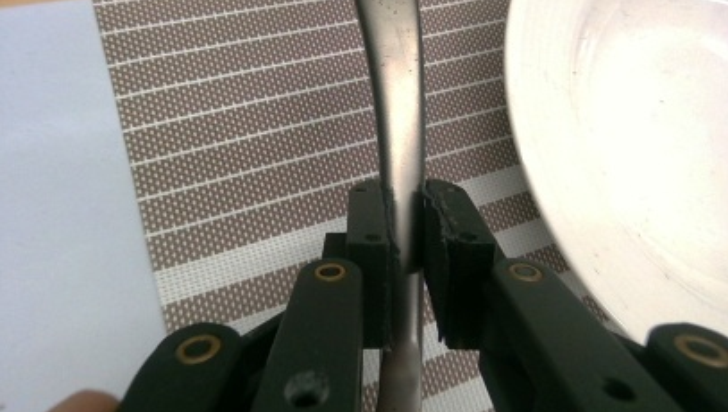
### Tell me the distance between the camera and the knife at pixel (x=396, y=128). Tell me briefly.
About 99 mm.

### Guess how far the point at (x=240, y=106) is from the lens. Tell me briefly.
Estimated at 145 mm.

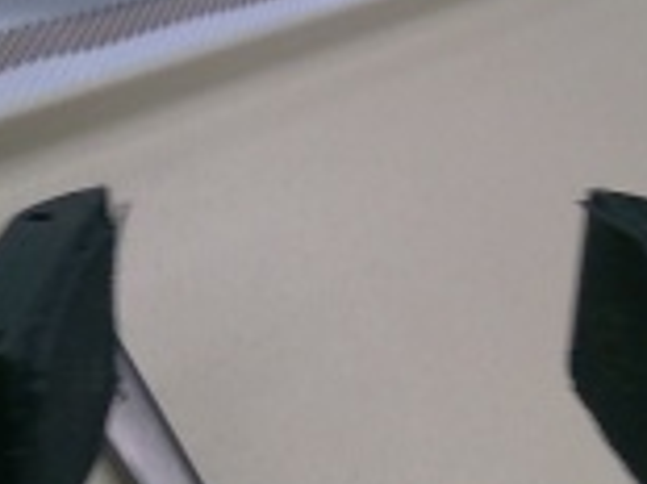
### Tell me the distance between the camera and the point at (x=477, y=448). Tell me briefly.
About 179 mm.

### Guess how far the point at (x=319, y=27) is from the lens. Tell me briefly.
Estimated at 230 mm.

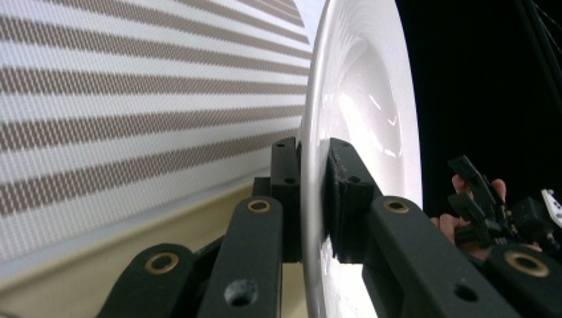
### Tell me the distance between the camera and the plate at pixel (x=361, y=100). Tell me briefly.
About 199 mm.

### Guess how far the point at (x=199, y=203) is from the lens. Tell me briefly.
Estimated at 162 mm.

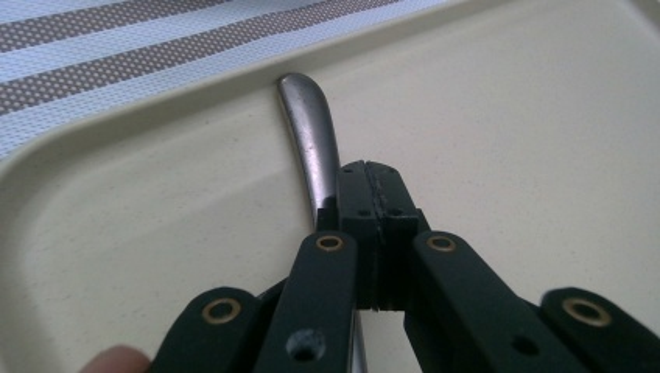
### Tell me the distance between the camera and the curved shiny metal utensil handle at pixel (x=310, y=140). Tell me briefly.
About 110 mm.

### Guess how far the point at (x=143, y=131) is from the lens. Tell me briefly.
Estimated at 105 mm.

